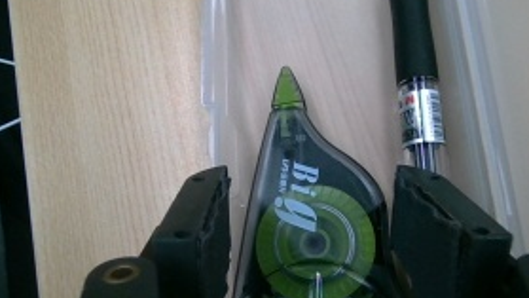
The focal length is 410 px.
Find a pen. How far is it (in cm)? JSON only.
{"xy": [414, 67], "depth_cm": 12.0}
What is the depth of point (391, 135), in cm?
12.5
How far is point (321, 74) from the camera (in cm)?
13.4
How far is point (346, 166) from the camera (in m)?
0.093
